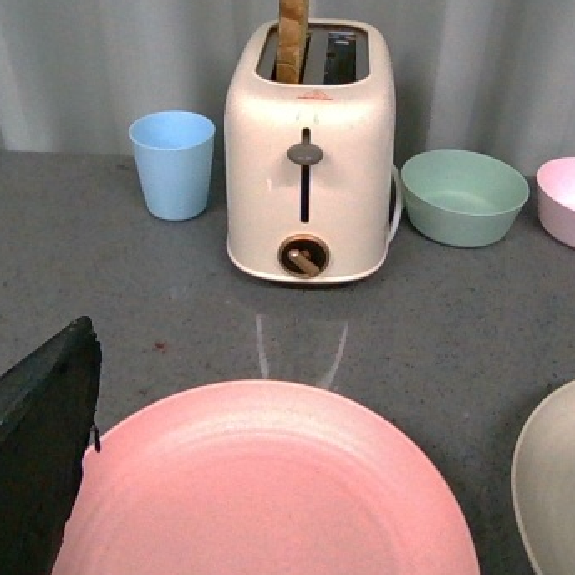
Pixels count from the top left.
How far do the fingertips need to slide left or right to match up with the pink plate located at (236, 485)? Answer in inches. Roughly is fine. 2 in to the left.
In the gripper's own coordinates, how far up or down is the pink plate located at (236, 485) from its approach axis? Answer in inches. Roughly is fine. 11 in down.
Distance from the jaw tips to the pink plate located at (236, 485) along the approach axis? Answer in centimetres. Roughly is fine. 18 cm.
